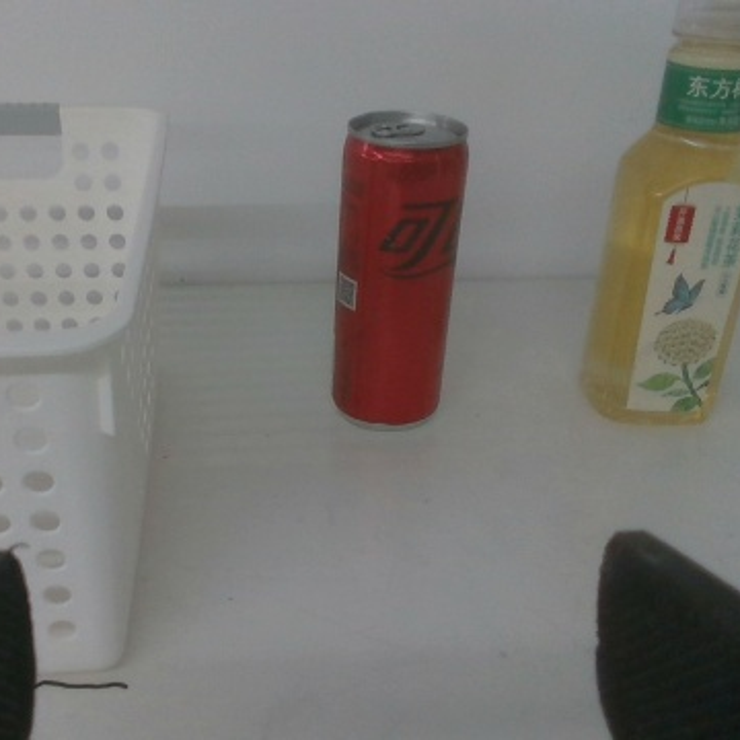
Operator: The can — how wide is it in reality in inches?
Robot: 2.1 inches
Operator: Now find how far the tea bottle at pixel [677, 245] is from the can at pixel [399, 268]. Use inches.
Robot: 5.0 inches
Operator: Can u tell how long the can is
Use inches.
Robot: 5.9 inches
